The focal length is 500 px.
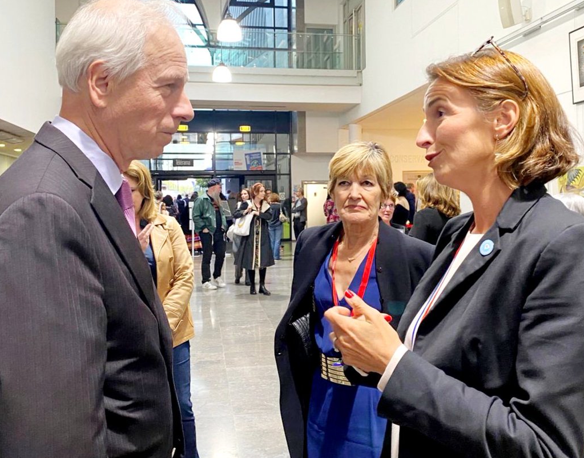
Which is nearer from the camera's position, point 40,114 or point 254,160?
point 40,114

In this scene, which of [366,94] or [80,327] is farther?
[366,94]

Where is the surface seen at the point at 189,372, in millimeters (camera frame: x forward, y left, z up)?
(2709, 558, -778)

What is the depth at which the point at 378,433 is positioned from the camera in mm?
1776

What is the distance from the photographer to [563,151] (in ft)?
3.44

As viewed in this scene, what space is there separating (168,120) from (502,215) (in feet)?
2.41

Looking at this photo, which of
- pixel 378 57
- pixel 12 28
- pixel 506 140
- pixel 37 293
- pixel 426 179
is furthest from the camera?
pixel 378 57

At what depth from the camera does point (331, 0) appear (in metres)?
15.6

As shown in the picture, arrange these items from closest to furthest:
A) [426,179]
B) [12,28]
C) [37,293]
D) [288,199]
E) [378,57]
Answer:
[37,293], [426,179], [12,28], [378,57], [288,199]

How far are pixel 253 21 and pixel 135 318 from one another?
59.9ft

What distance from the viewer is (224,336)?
564cm

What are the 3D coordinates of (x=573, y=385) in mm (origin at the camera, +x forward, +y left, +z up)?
(844, -479, -266)

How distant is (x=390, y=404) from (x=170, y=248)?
2.03 meters

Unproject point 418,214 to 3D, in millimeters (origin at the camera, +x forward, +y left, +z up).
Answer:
(3803, -971, 110)

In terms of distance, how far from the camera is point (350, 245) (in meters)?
2.15

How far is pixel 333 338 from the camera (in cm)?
116

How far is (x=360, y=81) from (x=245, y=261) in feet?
25.3

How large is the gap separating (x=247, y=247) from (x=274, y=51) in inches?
288

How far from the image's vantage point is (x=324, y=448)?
73.1 inches

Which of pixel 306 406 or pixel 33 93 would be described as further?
pixel 33 93

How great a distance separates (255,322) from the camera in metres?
6.25

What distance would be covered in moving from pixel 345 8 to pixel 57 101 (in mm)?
8950

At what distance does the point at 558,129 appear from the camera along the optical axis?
41.9 inches
